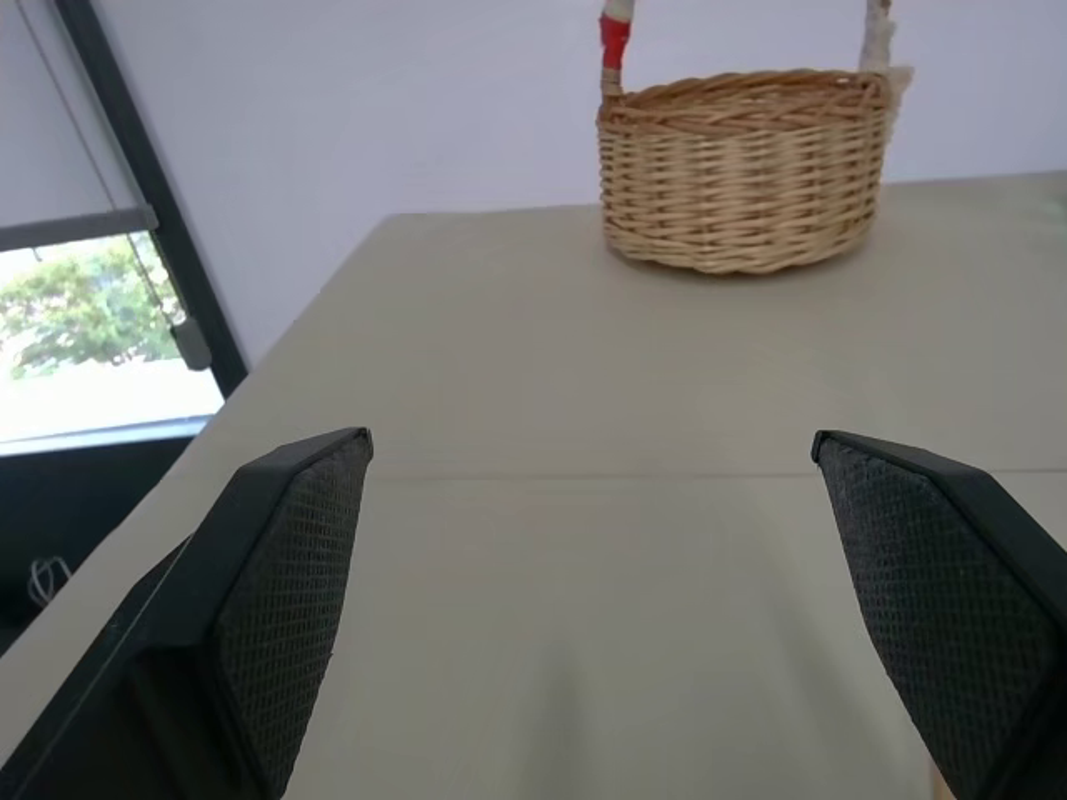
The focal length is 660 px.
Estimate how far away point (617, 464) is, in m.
0.300
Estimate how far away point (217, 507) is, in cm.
7.0
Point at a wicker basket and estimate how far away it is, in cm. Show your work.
Position in the image: (746, 164)
Edges: (597, 137), (889, 137)
Apparent size = 889 - 597 = 292 px
Actual size ≈ 19.0 cm
Distance = focal length · actual size / apparent size = 660 · 19.0 / 292 = 42.9 cm
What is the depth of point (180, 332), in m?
1.033
